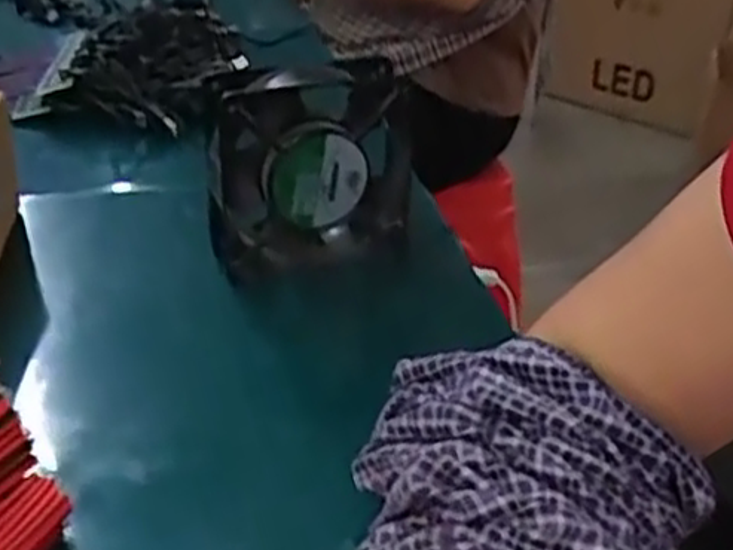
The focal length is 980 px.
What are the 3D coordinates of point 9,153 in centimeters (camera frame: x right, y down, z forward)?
(-30.7, -10.4, 83.5)

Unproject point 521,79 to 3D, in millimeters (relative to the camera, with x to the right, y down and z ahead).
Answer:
(198, -251, 1272)

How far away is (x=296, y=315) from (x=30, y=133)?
0.372 metres

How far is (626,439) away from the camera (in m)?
0.347

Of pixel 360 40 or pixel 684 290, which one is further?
pixel 360 40

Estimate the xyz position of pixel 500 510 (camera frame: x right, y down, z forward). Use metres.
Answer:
(0.043, 0.076, 0.314)

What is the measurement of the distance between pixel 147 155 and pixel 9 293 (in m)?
0.325

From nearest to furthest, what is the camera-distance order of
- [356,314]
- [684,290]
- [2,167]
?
[684,290] → [356,314] → [2,167]

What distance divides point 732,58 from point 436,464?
2.294 metres

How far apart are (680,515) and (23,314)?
32.75 inches

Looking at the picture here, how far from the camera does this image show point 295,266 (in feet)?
2.001

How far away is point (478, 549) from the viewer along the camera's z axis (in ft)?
1.019

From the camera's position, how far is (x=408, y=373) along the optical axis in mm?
395

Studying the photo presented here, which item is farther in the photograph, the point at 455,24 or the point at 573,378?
the point at 455,24

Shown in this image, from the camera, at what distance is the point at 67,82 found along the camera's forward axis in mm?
812

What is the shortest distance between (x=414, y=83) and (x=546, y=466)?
35.64 inches

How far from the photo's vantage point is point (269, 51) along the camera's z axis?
103.9 centimetres

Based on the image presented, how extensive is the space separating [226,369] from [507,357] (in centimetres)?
27.5

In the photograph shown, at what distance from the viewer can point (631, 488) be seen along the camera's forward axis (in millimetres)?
343

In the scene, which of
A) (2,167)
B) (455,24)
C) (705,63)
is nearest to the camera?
(2,167)

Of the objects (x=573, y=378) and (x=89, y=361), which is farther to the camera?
(x=89, y=361)

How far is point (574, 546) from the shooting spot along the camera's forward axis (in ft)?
1.020

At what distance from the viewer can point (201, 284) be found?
0.656m
